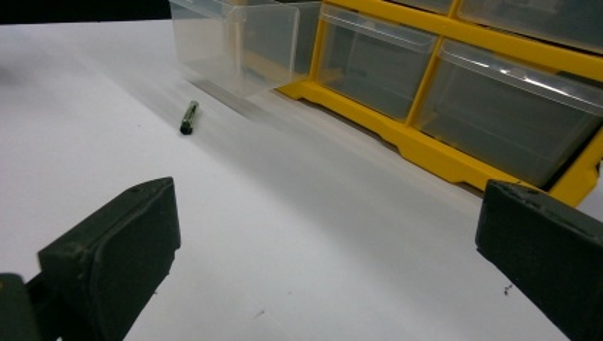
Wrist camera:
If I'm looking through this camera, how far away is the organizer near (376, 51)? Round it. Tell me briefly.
The organizer near (376, 51) is at a depth of 28 centimetres.

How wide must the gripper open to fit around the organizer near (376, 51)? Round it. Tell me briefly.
The width of the organizer near (376, 51) is 8 centimetres.

